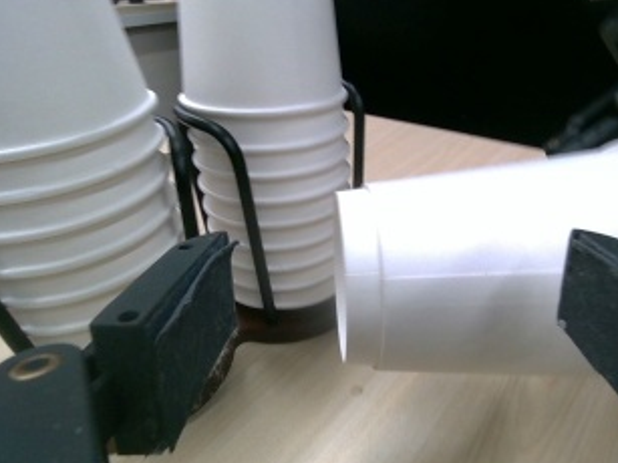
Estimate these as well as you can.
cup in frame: 1.
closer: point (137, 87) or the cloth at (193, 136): Not in this picture.
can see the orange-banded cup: 0.
